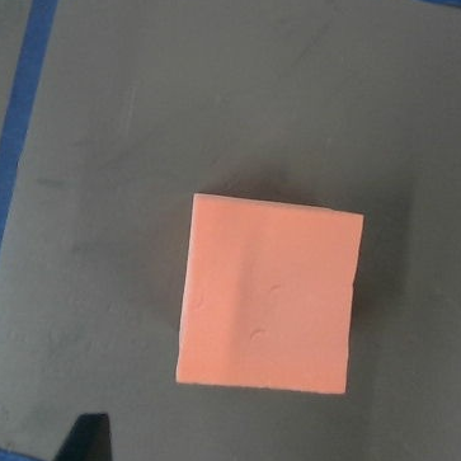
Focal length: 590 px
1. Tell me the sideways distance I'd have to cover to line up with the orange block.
0.1 inches to the left
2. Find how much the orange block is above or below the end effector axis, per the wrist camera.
1.4 inches up
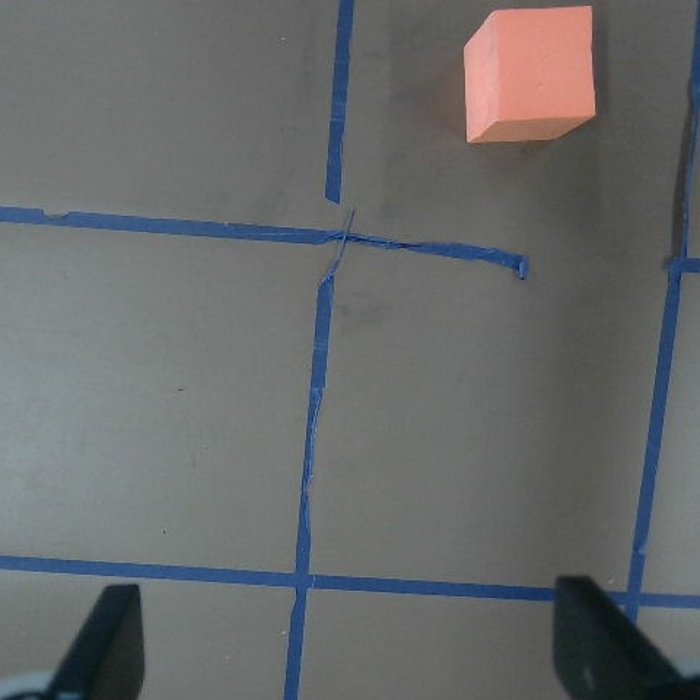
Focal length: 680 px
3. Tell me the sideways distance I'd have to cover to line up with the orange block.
4.8 inches to the right
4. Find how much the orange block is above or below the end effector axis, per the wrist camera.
8.0 inches up
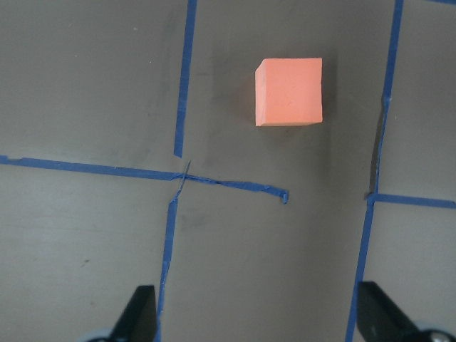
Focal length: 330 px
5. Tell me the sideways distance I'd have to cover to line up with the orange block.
1.7 inches to the right
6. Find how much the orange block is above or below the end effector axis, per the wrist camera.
5.0 inches up
